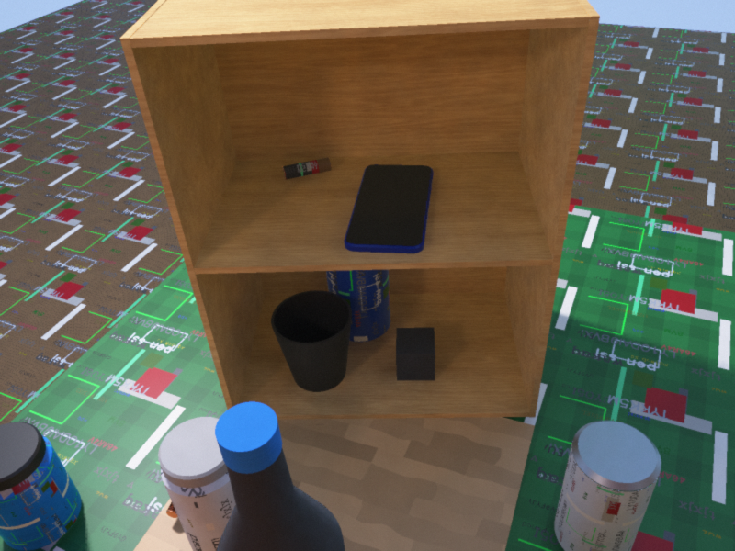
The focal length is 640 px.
closest between the spot at pixel x=437, y=391 and the spot at pixel x=16, y=365	spot at pixel x=437, y=391
more remote of the jar at x=197, y=481 and the battery at x=306, y=168	battery
depth at the phone at x=390, y=209 (centimetres)	61.2
the cup at x=312, y=326 depth estimate (centimetres)	73.9
the spot at pixel x=513, y=242 z-depth (centimetres)	57.3
depth reading for the spot at pixel x=587, y=440 (centimetres)	50.9
sensor-to-spot at pixel x=532, y=337 distance (centimetres)	65.1
